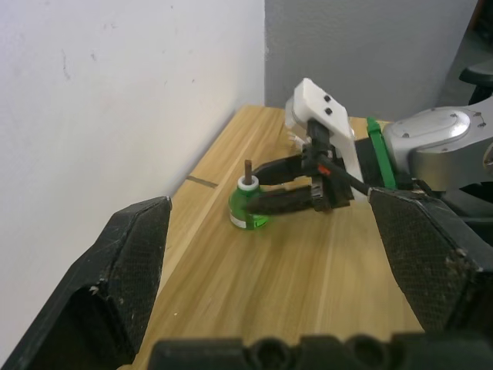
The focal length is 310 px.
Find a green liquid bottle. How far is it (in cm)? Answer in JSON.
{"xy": [240, 217], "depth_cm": 31.7}
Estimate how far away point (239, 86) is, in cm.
56.3
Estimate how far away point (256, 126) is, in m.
0.500
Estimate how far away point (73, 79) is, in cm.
22.6
